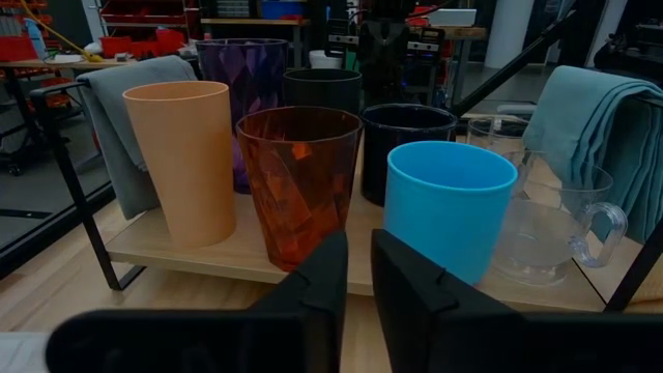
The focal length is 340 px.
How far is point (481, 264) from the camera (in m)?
0.246
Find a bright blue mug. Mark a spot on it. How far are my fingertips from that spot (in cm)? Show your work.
Where the fingertips would meet: at (364, 248), depth ≈ 11.0 cm
Bright blue mug: at (450, 177), depth ≈ 28.0 cm
Ahead = object depth - fingertip depth = 28.0 - 11.0 = 17.0 cm
Right of the fingertips ≈ 8.7 cm
Down from the fingertips ≈ -2.9 cm
Distance = √(ahead² + right² + down²) = √(17.0² + 8.7² + (-2.9)²) = 19.3 cm
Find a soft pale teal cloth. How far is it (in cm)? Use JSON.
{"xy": [595, 127], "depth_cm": 25.8}
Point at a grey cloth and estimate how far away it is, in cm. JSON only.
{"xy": [109, 82], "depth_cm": 27.3}
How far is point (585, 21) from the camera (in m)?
0.603
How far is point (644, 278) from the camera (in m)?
0.229
